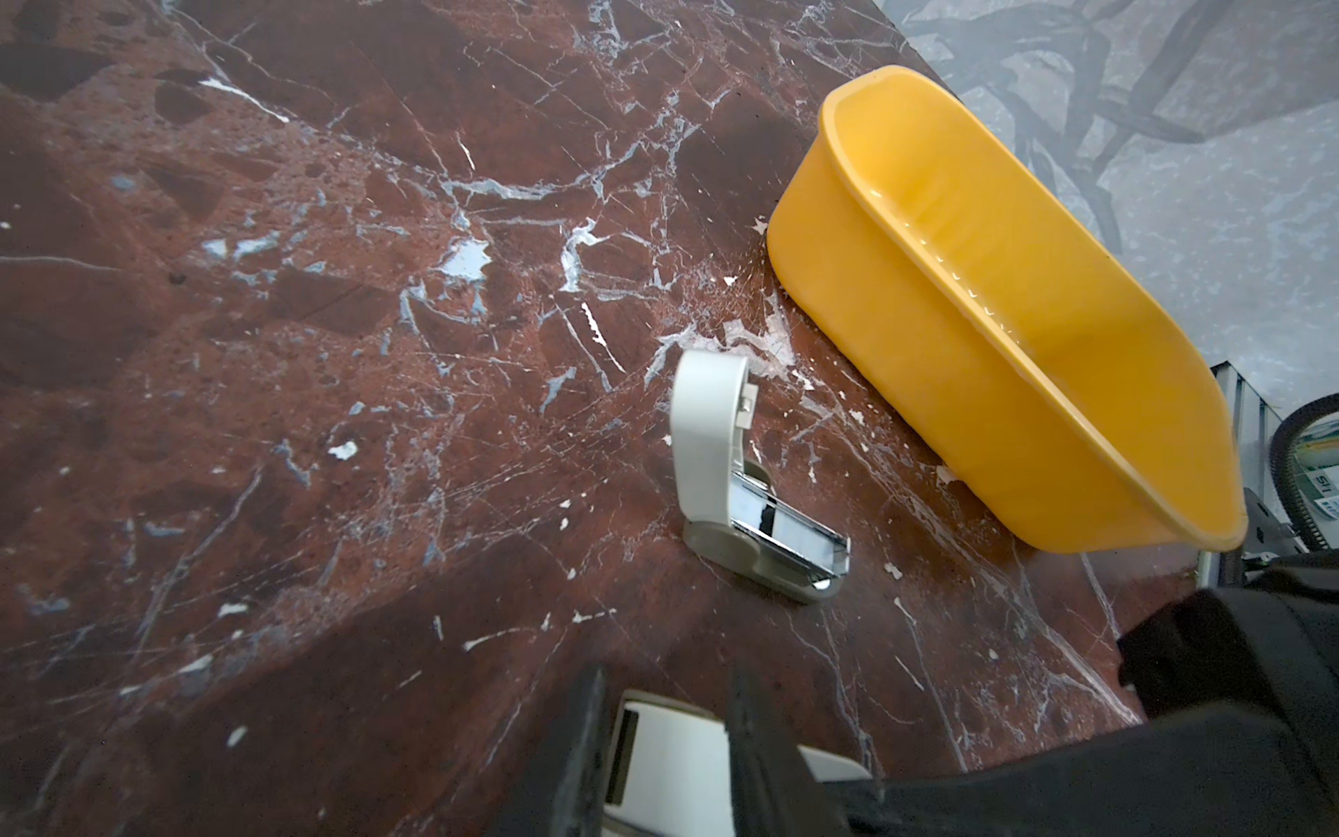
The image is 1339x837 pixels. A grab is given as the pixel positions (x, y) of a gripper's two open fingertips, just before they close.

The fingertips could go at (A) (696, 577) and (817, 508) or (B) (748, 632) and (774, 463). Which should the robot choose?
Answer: B

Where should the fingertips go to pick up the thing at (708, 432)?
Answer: [[593, 376], [837, 519]]

